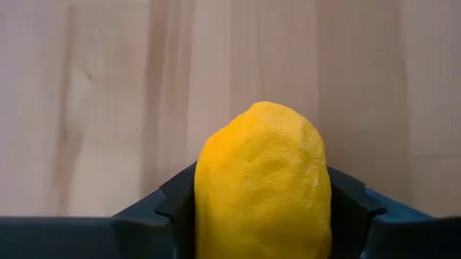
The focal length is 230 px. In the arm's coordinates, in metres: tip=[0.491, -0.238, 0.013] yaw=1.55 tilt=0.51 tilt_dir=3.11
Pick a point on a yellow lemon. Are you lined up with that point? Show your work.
Yellow lemon: at (263, 191)
Where the gripper would land: (253, 172)
Error right in the image: about -0.001 m
Error up in the image: about -0.005 m
Image right, in the arm's axes = (cos(yaw), sin(yaw)) = (cos(1.55), sin(1.55)) = (0.021, 1.000)
Image up, in the arm's axes = (-sin(yaw), cos(yaw)) = (-1.000, 0.021)
Move = error right * image right + error up * image up = -0.001 * (0.021, 1.000) + (-0.005) * (-1.000, 0.021) = (0.005, -0.001) m
New position = tip + move = (0.491, -0.238) + (0.005, -0.001) = (0.496, -0.239) m
Distance to move = sqrt(0.005^2 + (-0.001)^2) = 0.005 m
Lined up (within 0.02 m)? 0.005 < 0.02, so yes
